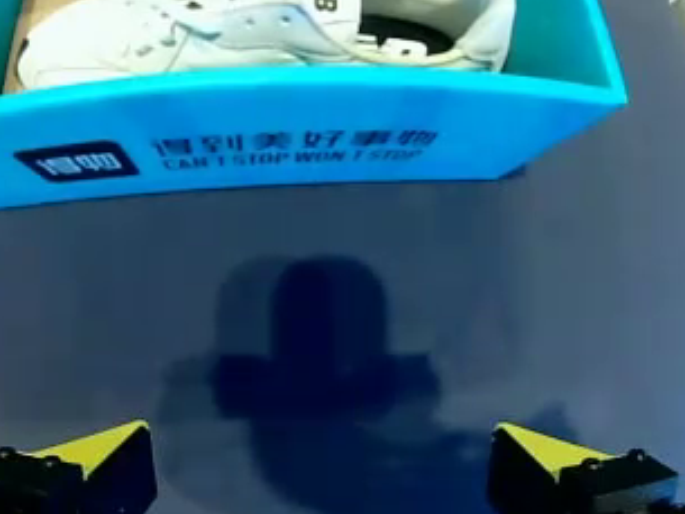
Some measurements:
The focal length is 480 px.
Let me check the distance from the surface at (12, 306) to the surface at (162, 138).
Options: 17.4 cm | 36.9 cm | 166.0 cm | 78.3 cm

17.4 cm

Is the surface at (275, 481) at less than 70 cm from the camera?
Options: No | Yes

Yes

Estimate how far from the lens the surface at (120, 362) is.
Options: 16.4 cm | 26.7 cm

26.7 cm

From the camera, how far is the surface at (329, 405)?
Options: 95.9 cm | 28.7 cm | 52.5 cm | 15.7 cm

28.7 cm

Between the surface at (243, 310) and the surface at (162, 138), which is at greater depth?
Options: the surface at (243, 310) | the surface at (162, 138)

the surface at (243, 310)

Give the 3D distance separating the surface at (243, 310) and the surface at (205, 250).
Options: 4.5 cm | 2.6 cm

4.5 cm

